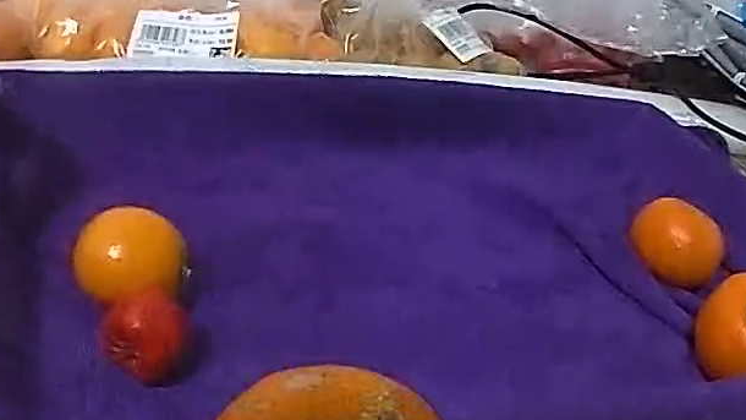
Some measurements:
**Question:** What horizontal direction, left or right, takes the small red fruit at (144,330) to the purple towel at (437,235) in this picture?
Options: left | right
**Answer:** right

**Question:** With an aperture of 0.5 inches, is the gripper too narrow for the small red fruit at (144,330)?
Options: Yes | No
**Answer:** Yes

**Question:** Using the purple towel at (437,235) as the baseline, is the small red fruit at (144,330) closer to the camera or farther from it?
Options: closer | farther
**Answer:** closer

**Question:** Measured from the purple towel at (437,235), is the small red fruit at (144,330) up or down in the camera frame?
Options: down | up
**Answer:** down

